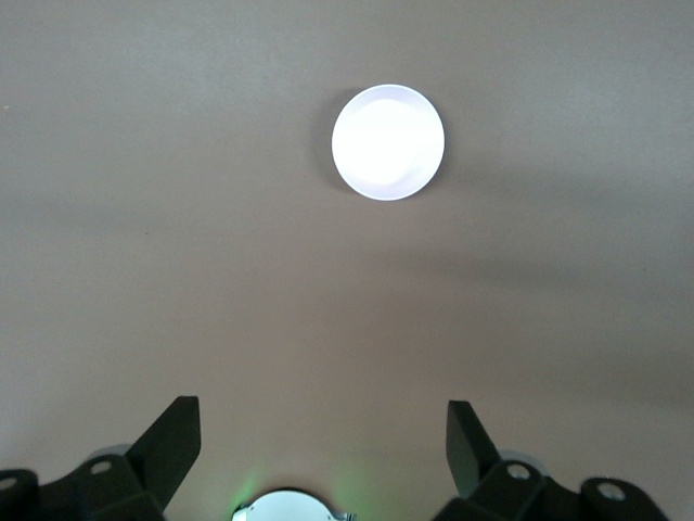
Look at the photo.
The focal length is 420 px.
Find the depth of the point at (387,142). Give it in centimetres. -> The camera is 48.2 cm from the point at (387,142).
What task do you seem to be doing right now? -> No clear task can be made out, as the gripper is open and isn't holding anything in view.
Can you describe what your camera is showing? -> A glowing round white disc is set against a plain grey-beige surface, with two black gripper fingers at the lower corners and part of a rounded white object with a faint green glow at the bottom edge.
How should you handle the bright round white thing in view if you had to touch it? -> Touch it gently and avoid squeezing it hard, as it looks like a lit lamp that could be warm or fragile.
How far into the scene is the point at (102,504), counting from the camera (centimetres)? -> 8.6 cm or so.
